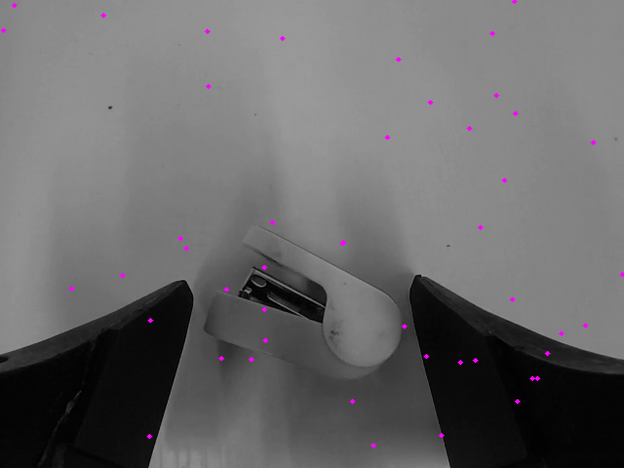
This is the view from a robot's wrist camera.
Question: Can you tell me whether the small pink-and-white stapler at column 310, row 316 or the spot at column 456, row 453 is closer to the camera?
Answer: spot at column 456, row 453

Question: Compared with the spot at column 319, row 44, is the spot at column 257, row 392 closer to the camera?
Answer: Yep.

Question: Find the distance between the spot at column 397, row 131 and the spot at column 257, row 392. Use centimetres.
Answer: 12.3

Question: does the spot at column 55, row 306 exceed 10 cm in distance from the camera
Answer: Yep.

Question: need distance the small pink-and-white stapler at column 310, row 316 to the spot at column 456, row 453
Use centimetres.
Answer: 6.0

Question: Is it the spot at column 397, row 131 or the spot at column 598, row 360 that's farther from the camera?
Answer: spot at column 397, row 131

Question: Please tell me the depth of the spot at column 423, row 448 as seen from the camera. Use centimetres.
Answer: 13.9

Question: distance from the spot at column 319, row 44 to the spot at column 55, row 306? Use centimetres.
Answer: 16.7

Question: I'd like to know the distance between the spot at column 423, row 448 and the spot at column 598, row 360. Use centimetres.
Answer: 8.9

